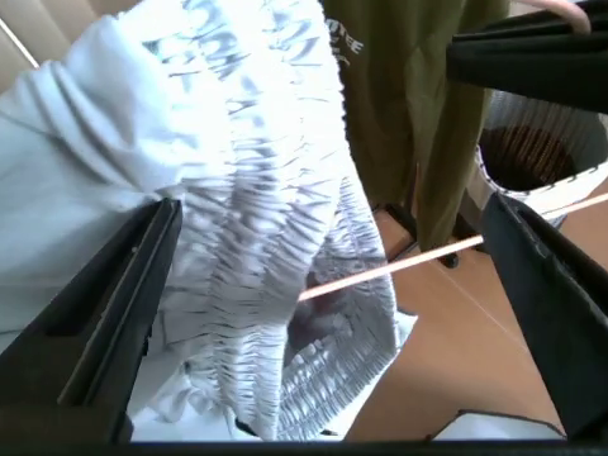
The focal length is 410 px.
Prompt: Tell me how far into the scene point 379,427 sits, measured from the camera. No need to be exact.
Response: The z-distance from the camera to point 379,427 is 106 cm.

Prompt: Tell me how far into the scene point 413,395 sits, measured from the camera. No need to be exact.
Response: The z-distance from the camera to point 413,395 is 109 cm.

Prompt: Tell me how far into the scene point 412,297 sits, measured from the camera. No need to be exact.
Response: The z-distance from the camera to point 412,297 is 122 cm.

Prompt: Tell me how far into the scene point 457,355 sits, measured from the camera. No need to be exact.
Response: The z-distance from the camera to point 457,355 is 112 cm.

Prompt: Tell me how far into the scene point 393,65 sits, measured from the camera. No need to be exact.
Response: The z-distance from the camera to point 393,65 is 64 cm.

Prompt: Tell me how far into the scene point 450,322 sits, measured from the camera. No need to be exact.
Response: The z-distance from the camera to point 450,322 is 117 cm.

